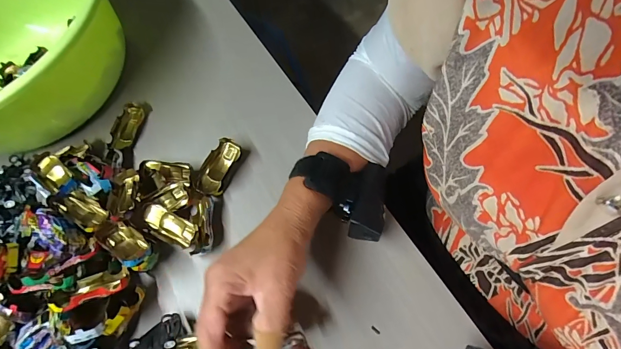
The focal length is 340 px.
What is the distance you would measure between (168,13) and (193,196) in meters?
0.40

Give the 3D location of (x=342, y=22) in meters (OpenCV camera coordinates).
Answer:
(0.153, -0.721, 1.618)

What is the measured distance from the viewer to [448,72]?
24.9cm

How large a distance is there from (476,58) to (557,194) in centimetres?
10.2

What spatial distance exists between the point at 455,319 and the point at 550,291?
8.0cm

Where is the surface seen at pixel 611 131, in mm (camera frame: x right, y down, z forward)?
(153, -22, 174)

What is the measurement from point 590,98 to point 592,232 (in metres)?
0.08

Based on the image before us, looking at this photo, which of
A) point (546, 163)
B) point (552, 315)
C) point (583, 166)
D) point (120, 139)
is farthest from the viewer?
point (120, 139)

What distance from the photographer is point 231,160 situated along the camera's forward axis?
386 mm

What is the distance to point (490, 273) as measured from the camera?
1.094ft

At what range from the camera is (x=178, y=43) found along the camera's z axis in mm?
664

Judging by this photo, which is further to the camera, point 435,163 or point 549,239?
point 435,163

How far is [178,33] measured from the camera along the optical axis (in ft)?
2.11

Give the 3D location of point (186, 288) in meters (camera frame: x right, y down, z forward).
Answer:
(-0.124, 0.115, 0.343)

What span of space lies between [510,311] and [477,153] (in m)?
0.18

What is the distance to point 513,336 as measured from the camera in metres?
0.37

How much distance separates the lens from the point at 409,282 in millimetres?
313

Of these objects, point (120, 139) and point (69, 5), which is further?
point (69, 5)

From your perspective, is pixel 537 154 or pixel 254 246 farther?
pixel 254 246

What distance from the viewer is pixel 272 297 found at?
0.24 metres

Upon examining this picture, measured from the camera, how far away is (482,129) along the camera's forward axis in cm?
23.7

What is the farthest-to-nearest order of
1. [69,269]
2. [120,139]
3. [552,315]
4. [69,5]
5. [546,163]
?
[69,5]
[120,139]
[69,269]
[552,315]
[546,163]

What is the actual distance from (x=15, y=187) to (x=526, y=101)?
1.741 feet
